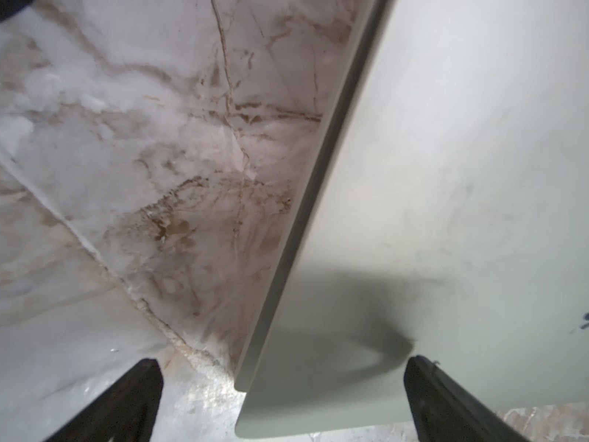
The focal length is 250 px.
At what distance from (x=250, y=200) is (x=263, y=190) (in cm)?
1.0

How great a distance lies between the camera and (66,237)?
0.118 meters

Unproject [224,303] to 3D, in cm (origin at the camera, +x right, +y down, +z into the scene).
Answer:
(-4.0, 4.5, 14.0)

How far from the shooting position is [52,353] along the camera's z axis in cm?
11.2

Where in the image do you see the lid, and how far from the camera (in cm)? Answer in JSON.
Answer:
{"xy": [472, 190], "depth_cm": 6.7}

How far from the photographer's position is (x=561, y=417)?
22.8cm

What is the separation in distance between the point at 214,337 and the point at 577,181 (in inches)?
6.21

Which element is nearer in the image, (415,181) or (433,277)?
(415,181)

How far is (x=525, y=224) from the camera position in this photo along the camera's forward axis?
0.253 feet

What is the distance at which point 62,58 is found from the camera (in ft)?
0.410

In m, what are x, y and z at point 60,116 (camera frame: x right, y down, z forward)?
(-0.118, -0.049, 0.122)

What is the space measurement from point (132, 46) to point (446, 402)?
20.2cm

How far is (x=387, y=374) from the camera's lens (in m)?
0.103

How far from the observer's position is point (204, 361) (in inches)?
5.28

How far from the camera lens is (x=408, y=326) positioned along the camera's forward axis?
0.093 meters

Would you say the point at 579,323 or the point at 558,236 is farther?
the point at 579,323

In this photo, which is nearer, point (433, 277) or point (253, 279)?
point (433, 277)
